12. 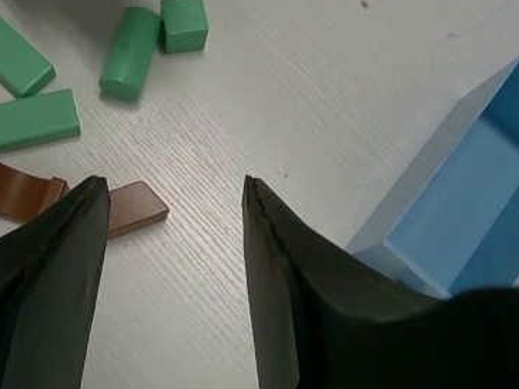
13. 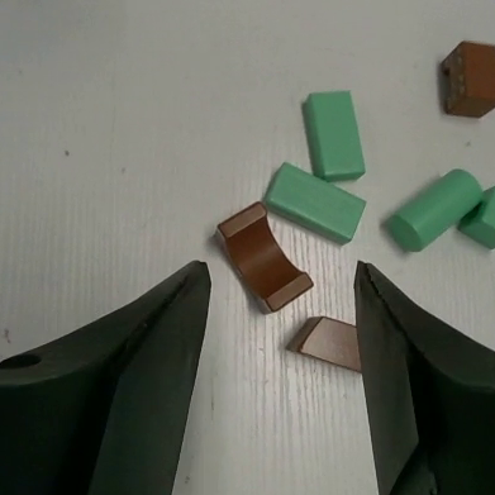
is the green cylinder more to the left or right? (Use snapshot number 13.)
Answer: Right.
